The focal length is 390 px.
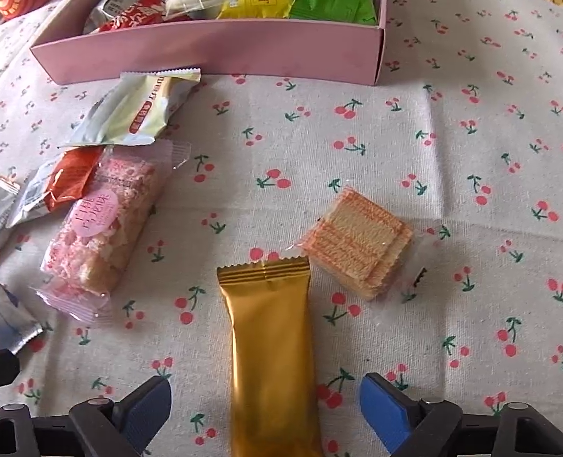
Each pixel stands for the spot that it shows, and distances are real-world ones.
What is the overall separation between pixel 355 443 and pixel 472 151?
16.5cm

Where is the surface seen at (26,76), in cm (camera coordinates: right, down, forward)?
(-23.4, -15.4, 29.1)

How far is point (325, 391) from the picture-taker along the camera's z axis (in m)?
0.151

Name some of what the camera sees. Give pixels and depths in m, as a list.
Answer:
- gold bar [270, 355]: 0.130 m
- wafer [357, 243]: 0.160 m
- pink box [214, 50]: 0.228 m

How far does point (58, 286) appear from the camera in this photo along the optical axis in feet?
0.546

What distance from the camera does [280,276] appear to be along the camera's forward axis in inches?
6.01

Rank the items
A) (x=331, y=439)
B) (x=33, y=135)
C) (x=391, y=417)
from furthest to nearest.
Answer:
(x=33, y=135) > (x=331, y=439) > (x=391, y=417)

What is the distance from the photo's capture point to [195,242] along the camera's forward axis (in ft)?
0.624

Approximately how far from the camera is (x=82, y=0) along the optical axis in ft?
0.880

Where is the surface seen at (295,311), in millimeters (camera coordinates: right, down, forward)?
(5, 30, 139)

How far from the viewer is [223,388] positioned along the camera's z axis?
15.5 centimetres

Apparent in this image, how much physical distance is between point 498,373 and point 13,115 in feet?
1.253

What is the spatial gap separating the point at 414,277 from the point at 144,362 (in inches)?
5.11

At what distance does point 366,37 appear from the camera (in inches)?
7.86

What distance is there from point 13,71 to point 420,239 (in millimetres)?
393

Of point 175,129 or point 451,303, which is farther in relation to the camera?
point 175,129

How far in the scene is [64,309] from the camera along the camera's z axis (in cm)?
16.8

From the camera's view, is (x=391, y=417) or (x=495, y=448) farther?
(x=391, y=417)
